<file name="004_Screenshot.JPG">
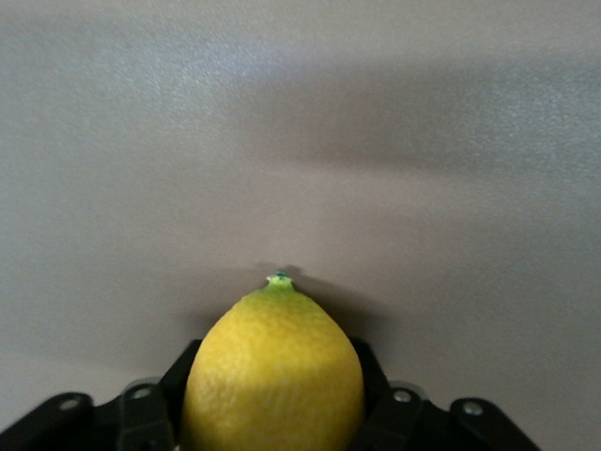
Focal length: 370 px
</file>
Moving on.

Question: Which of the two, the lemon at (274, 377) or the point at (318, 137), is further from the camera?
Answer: The point at (318, 137)

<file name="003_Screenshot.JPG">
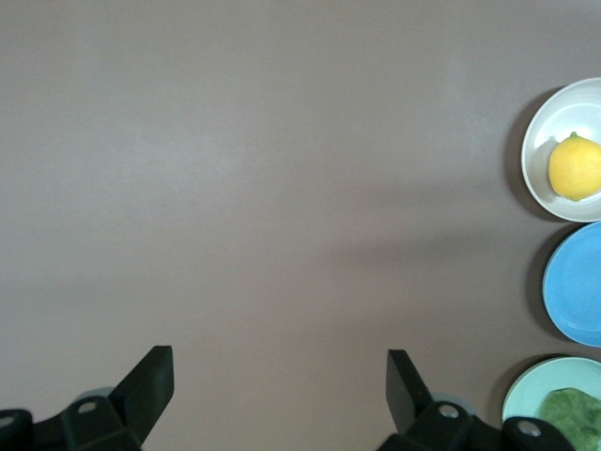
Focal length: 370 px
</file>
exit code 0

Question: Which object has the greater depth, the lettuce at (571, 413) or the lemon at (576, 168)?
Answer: The lettuce

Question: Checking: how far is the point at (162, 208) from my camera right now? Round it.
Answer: 21 inches

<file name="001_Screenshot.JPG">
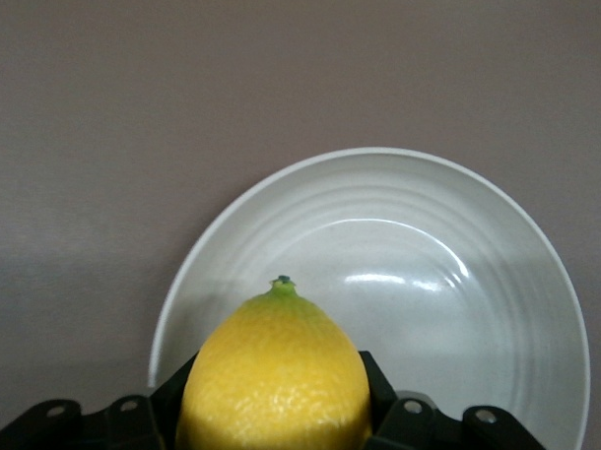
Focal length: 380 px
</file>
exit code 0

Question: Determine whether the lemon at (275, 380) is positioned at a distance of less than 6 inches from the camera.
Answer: Yep

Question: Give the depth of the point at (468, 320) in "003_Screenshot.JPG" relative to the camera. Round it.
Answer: 22 inches

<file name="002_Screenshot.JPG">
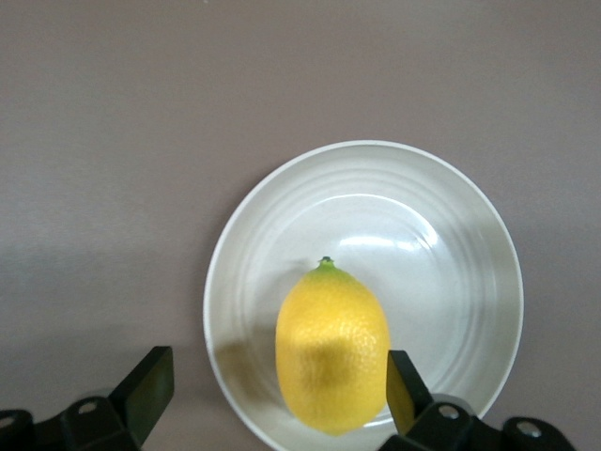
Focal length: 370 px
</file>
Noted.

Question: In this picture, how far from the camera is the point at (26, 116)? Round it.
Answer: 8 inches

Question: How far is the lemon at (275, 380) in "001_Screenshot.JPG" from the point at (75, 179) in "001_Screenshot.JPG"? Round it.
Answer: 5 inches

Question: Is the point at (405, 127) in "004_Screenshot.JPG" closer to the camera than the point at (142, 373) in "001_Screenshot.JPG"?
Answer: Yep

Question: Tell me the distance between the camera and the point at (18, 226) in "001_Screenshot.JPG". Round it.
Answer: 7 inches

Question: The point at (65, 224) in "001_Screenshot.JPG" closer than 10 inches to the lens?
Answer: Yep

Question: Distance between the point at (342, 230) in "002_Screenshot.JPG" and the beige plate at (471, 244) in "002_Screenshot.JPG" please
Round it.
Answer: 3 inches

